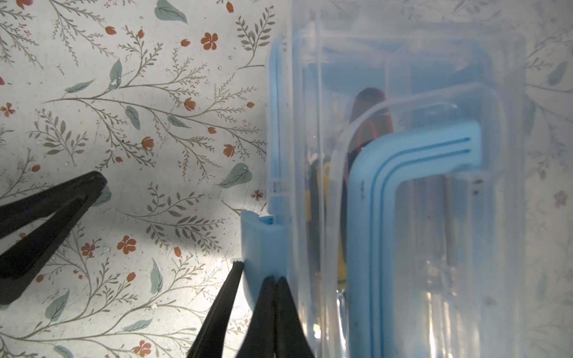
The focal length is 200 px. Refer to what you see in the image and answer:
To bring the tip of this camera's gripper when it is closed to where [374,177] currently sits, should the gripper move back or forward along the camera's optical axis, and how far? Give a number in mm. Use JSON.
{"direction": "back", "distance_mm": 17}

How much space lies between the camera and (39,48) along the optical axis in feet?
0.61

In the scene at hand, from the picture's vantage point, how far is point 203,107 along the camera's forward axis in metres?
0.20

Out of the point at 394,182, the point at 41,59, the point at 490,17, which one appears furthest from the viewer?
the point at 490,17

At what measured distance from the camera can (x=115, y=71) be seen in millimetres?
191

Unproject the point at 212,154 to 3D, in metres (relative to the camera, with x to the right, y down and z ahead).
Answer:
(-0.062, -0.019, 0.196)

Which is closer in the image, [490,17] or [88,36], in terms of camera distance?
[88,36]

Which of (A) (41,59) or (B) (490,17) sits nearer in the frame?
(A) (41,59)

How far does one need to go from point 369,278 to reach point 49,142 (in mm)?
281

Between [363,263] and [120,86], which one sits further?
[120,86]

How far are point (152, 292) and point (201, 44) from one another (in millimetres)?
230

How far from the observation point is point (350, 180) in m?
0.08

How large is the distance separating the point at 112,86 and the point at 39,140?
0.270 ft

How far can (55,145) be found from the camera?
0.19m

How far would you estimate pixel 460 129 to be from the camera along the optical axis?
0.08m

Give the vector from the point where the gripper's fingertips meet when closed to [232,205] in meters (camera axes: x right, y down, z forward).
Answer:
(-0.042, -0.022, 0.104)

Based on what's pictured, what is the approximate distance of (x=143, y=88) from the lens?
0.630ft

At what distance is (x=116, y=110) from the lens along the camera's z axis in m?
0.19

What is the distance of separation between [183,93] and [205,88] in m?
0.02

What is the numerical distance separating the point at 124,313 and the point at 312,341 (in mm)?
186

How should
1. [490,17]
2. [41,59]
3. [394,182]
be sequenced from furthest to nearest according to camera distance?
[490,17] → [41,59] → [394,182]

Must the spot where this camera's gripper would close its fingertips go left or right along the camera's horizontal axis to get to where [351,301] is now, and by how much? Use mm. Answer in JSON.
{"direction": "right", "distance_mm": 31}

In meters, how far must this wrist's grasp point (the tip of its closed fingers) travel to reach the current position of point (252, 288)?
0.02

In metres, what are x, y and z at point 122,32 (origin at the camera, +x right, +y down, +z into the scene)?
(-0.145, -0.127, 0.191)

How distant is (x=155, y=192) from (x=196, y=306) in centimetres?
11.2

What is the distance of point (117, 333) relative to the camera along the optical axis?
0.19m

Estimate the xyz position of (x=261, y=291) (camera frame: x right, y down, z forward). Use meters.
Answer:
(-0.006, 0.044, 0.081)
